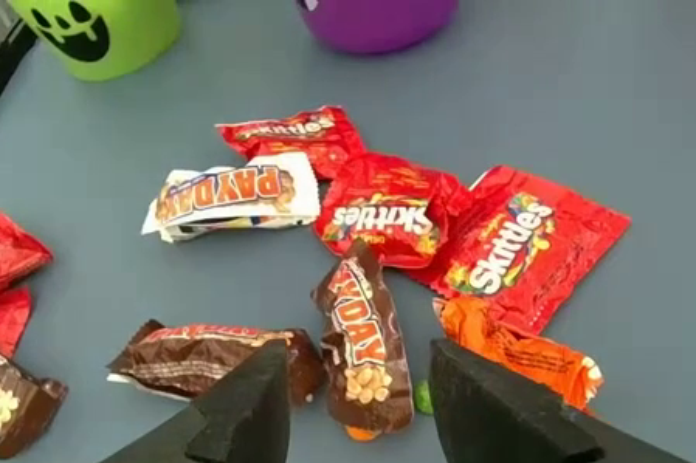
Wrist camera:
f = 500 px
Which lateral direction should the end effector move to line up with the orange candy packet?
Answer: right
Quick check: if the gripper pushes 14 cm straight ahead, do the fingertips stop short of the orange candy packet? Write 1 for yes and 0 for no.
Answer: 0
